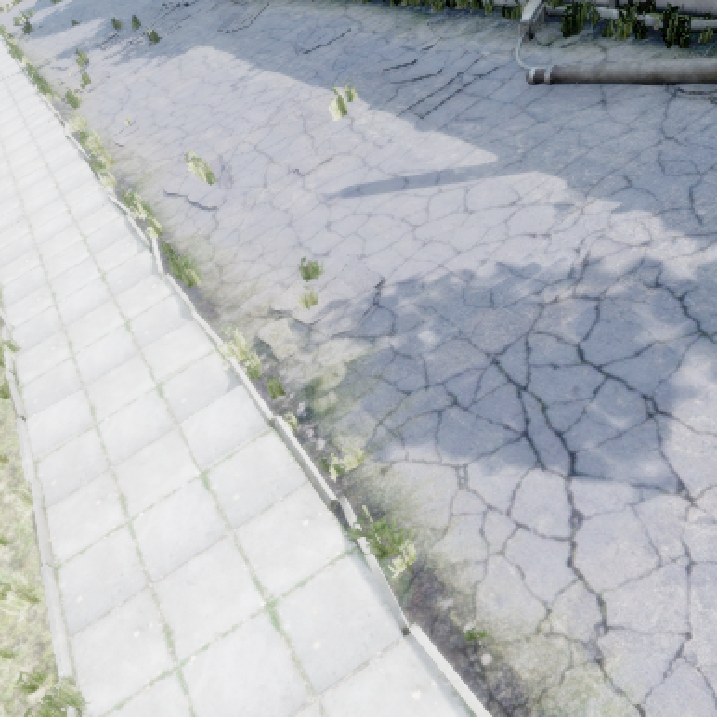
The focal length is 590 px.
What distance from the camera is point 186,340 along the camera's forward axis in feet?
28.5

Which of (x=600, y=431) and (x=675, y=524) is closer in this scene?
(x=675, y=524)

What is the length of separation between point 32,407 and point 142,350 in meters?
1.93

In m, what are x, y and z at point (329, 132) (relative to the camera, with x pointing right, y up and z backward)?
(-0.64, 4.30, -12.33)

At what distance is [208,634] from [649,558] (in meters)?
3.85

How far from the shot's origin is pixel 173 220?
38.6 feet

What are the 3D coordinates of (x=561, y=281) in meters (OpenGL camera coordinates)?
(2.33, 0.83, -7.36)

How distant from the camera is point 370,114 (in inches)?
486

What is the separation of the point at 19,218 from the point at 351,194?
9149 mm

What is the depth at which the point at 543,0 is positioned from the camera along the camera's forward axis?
12551 mm

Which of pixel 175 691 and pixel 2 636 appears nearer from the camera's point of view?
pixel 175 691

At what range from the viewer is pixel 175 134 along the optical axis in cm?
1513

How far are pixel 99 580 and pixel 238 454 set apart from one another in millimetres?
2062

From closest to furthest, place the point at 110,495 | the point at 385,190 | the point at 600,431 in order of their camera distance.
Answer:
the point at 600,431 < the point at 110,495 < the point at 385,190

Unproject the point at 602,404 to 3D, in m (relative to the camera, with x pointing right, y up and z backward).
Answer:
(2.32, -0.48, -5.94)

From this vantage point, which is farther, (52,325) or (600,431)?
(52,325)

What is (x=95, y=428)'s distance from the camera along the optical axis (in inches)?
310

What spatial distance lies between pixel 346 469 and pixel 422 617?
1795 mm

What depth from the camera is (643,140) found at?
8.93 meters

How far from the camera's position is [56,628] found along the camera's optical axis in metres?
5.51

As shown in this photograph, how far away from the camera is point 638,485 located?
522 centimetres

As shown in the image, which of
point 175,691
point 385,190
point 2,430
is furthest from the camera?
point 385,190

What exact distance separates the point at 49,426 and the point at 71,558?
2521mm
